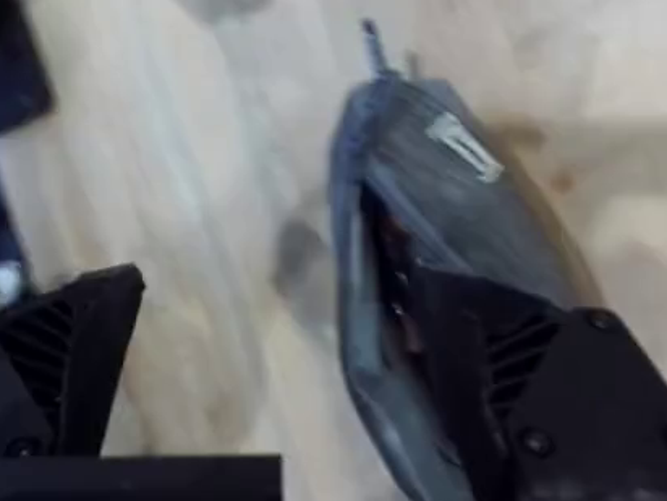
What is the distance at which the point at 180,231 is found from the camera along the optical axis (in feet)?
1.282

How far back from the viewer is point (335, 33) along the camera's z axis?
340 millimetres

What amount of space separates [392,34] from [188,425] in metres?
0.295

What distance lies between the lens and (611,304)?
33.5 cm

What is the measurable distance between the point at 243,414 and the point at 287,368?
50 millimetres

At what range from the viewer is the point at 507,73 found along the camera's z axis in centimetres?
32.2

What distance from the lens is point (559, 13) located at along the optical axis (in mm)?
310

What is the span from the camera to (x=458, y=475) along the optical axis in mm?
320

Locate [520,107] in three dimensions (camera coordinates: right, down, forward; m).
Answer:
(0.098, -0.076, 0.324)

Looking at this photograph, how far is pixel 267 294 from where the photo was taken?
1.259ft

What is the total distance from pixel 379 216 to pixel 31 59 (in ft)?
0.907

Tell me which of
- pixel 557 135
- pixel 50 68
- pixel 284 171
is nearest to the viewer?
pixel 557 135

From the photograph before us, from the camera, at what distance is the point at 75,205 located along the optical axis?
1.338 ft

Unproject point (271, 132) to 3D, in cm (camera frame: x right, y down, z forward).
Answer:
(-3.9, -7.3, 36.1)

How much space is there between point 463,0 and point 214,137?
0.539ft

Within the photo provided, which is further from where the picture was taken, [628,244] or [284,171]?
[284,171]

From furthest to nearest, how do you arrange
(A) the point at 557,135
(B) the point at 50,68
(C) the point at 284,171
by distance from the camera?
(B) the point at 50,68 > (C) the point at 284,171 > (A) the point at 557,135

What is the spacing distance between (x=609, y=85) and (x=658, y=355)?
14.5 centimetres

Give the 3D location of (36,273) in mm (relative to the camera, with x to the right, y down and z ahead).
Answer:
(-224, 17, 427)

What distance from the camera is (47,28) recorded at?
0.386 metres

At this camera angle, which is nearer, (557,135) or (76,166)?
(557,135)

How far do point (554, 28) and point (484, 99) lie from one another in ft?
0.154
